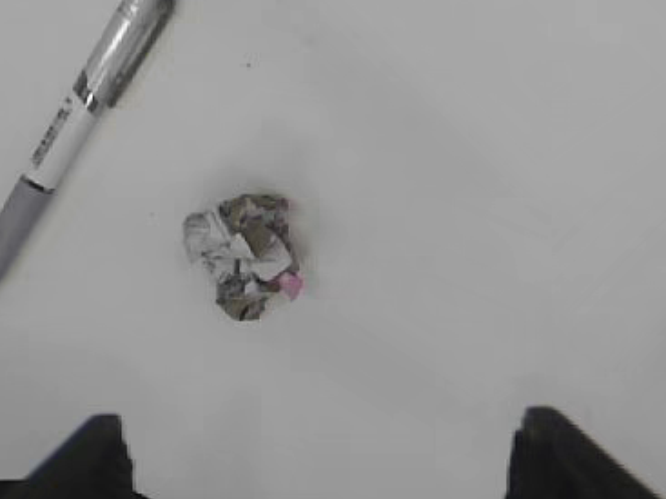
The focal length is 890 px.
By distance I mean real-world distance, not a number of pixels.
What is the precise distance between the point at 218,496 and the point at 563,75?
0.192 m

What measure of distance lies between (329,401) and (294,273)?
5.2cm

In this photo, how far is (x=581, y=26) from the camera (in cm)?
29.4

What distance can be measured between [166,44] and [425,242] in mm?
112

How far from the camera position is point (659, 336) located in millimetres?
308

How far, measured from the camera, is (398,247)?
30.9 centimetres

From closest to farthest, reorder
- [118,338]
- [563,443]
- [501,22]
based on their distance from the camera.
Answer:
[563,443] → [501,22] → [118,338]

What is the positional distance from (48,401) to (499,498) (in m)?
0.167

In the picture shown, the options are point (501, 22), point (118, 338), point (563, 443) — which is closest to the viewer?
point (563, 443)

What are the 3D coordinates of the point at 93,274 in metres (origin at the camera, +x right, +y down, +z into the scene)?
(-0.085, 0.009, 0.316)

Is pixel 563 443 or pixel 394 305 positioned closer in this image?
pixel 563 443

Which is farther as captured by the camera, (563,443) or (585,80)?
(585,80)

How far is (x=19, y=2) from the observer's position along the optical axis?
0.996 ft

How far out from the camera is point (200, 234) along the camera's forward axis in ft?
0.936

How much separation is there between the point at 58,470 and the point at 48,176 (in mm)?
222

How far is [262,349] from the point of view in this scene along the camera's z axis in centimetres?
31.7

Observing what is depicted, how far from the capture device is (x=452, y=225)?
1.006ft

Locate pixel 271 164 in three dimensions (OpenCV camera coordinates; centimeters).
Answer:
(-2.1, -3.0, 30.7)

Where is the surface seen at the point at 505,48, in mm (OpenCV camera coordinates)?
(57, -67, 297)

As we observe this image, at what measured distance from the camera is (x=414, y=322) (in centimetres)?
31.3

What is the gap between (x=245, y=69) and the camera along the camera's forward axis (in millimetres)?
303

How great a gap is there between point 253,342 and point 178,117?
8.3 centimetres
